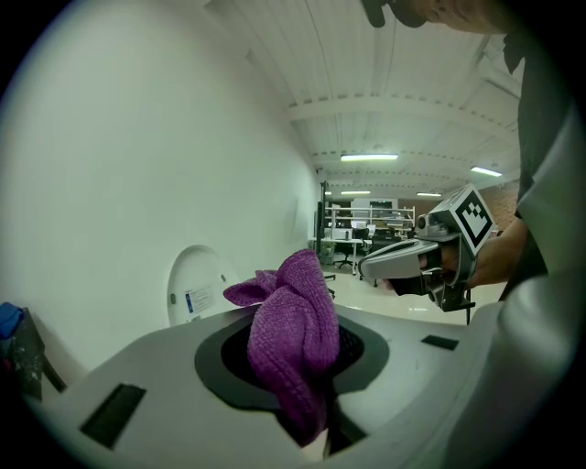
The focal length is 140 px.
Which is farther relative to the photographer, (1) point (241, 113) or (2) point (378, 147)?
(2) point (378, 147)

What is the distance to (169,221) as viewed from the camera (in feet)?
1.71

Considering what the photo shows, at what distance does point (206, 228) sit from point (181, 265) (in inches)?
12.70

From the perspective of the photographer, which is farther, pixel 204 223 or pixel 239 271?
pixel 239 271

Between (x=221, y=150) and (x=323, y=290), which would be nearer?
(x=323, y=290)

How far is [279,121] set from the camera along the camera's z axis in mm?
1549

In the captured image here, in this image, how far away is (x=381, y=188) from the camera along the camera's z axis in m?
3.66

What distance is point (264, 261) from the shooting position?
1308 millimetres

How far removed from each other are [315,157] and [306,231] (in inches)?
70.51

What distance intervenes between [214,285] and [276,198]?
3.787 ft

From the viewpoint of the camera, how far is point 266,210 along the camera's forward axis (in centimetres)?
135.4

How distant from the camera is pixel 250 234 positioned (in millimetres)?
1116

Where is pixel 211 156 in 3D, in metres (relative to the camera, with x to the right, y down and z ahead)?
(-0.490, -0.474, 0.718)

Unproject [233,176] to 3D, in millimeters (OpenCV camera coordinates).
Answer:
(-417, -412, 917)

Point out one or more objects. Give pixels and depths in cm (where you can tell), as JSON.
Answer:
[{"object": "cloth", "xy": [293, 340]}, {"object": "lid", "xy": [197, 289], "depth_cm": 48.5}]

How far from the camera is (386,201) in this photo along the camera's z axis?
11.630ft

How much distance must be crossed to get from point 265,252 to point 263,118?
55.63 inches

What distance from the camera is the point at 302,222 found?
2.44 meters
